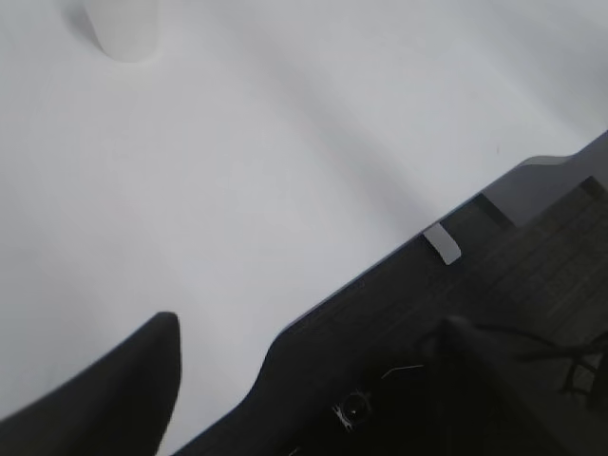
From the lens, the spot at pixel 439,103 is about 0.478 metres away.
As far as I can tell, the spot at pixel 73,228 is 0.350 metres from the camera.
The estimated depth of the spot at pixel 98,160 from the camera is 0.380 metres.
Looking at the spot at pixel 92,304 and the spot at pixel 333,369, what sits nearer the lens is the spot at pixel 92,304.
Looking through the camera, the spot at pixel 273,205 is about 0.388 metres away.
The estimated distance from the spot at pixel 92,304 to the spot at pixel 273,205 is 0.152 metres.
In this image, the depth of the spot at pixel 570,212 is roughly 1.511 metres.
